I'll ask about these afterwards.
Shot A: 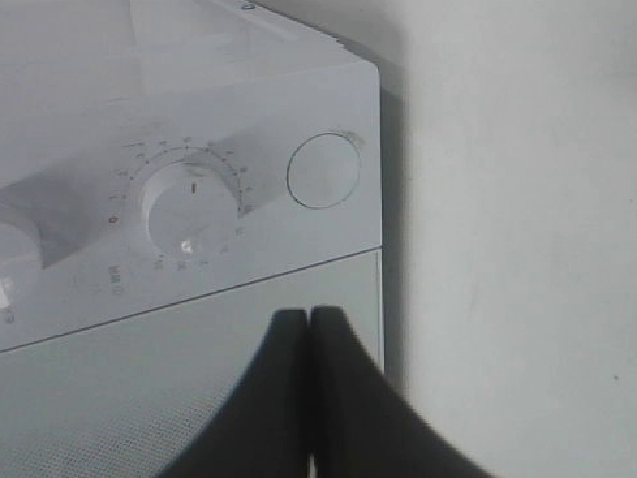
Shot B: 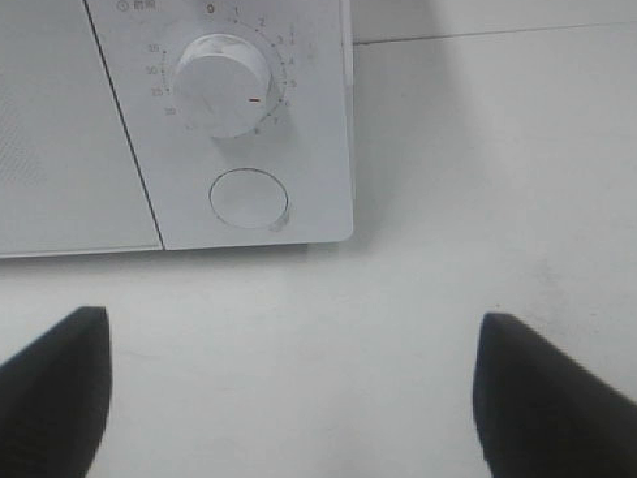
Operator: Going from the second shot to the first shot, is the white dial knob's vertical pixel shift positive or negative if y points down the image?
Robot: positive
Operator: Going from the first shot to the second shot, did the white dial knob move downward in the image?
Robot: no
